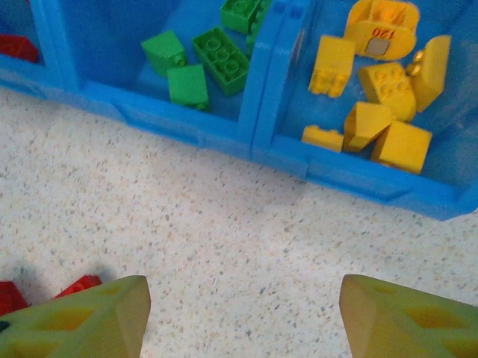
From the camera's view, a person staring at the green brick at pixel (221, 57) hears 'look at the yellow brick at pixel (334, 61)'. Which way do they turn, left or right?
Answer:
right
Suppose a pointer is wrongly resting on the yellow brick at pixel (334, 61) instead of the green brick at pixel (221, 57). To fix it, should it slide left or right in the picture?
Answer:
left
